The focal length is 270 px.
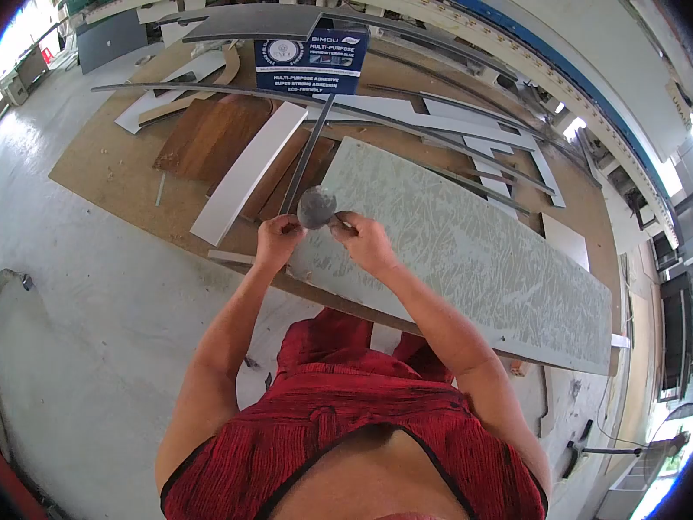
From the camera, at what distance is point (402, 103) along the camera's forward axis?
2.354 ft

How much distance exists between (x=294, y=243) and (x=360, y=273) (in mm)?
131

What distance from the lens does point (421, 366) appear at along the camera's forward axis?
639 millimetres

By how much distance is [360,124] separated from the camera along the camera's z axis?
0.685 m

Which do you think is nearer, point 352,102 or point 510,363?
point 352,102

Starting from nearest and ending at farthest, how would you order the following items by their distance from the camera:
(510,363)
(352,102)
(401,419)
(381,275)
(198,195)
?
(401,419) → (381,275) → (198,195) → (352,102) → (510,363)

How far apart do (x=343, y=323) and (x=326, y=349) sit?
89 millimetres

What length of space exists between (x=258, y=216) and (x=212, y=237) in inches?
4.23

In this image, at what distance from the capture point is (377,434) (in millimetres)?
214

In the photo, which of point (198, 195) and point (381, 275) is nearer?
point (381, 275)

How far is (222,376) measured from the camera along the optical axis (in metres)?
0.305

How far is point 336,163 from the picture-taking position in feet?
1.832

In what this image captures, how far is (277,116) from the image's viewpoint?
57.6 centimetres

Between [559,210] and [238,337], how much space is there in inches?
44.00

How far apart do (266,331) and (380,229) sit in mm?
794

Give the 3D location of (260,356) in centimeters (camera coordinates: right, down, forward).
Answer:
(-33.3, 38.1, 95.9)

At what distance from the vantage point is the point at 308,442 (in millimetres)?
192

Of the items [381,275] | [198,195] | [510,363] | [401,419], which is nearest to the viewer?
[401,419]

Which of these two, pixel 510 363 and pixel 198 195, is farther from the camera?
pixel 510 363

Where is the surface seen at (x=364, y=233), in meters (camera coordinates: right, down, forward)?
(0.027, -0.038, 0.389)

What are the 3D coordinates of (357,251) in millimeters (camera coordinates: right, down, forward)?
(16, -12, 385)

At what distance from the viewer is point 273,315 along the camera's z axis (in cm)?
106.4

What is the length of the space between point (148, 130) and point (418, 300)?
803 mm
